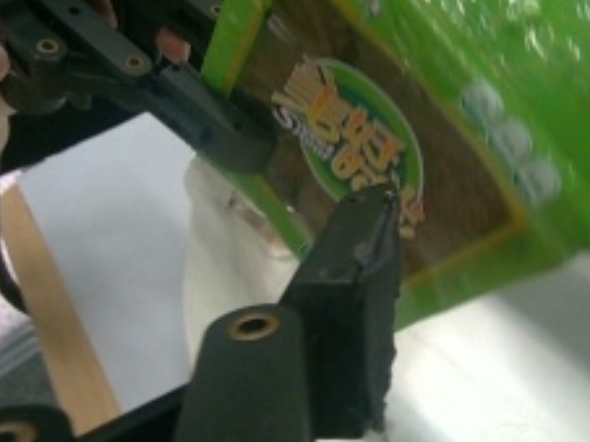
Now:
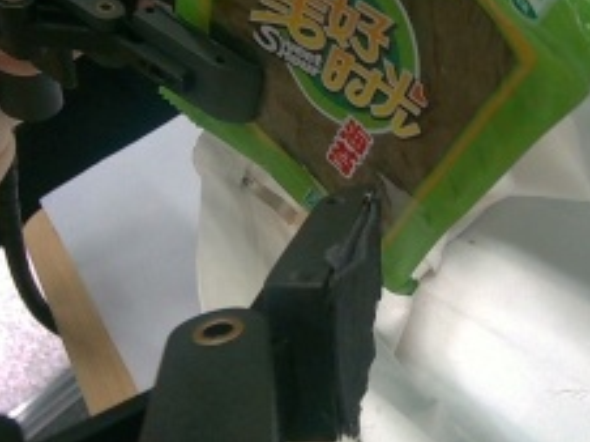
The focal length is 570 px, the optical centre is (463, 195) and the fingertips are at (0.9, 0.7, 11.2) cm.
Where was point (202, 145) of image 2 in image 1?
[194, 168]
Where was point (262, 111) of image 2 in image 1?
[269, 168]
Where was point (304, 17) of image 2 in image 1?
[323, 114]
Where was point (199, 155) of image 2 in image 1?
[191, 177]
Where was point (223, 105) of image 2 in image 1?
[233, 161]
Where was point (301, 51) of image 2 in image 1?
[315, 137]
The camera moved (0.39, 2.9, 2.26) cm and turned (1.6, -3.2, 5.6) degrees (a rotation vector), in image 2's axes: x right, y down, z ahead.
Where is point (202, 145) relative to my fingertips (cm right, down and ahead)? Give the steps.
Same point in image 1: (194, 168)
Lens distortion: small
With the camera's turn undone = (194, 168) rotated by (-1.6, 3.2, -5.6) degrees = (231, 209)
Parallax in y = 209 - 145 = 64 px
Pixels from centre = 209 - 195 = 14 px
Depth = (focal length × move down - pixels from centre × move ahead) / parallax = (570 × 2.9 - 14 × 2.26) / 64 = (1653 - 31.64) / 64 = 1621.36 / 64 = 25.3 cm
Right of the camera = (x - centre x) × depth / focal length = (202 - 463) × 25.3 / 570 = -11.6 cm
Down from the camera = (y - centre y) × depth / focal length = (145 - 195) × 25.3 / 570 = -2.2 cm
From the fingertips = (right, down, depth) - fingertips = (-11.6, -2.2, 25.3) - (0.9, 0.7, 11.2) = (-12.5, -2.9, 14.1) cm
Between the fingers? no
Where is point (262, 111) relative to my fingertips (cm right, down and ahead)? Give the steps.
Same point in image 1: (269, 168)
Lens distortion: small
With the camera's turn undone = (269, 168) rotated by (-1.6, 3.2, -5.6) degrees = (303, 201)
Parallax in y = 201 - 111 = 90 px
Pixels from centre = 201 - 195 = 6 px
Depth = (focal length × move down - pixels from centre × move ahead) / parallax = (570 × 2.9 - 6 × 2.26) / 90 = (1653 - 13.56) / 90 = 1639.44 / 90 = 18.2 cm
Right of the camera = (x - centre x) × depth / focal length = (262 - 463) × 18.2 / 570 = -6.4 cm
Down from the camera = (y - centre y) × depth / focal length = (111 - 195) × 18.2 / 570 = -2.7 cm
From the fingertips = (right, down, depth) - fingertips = (-6.4, -2.7, 18.2) - (0.9, 0.7, 11.2) = (-7.3, -3.4, 7.0) cm
Between the fingers? no
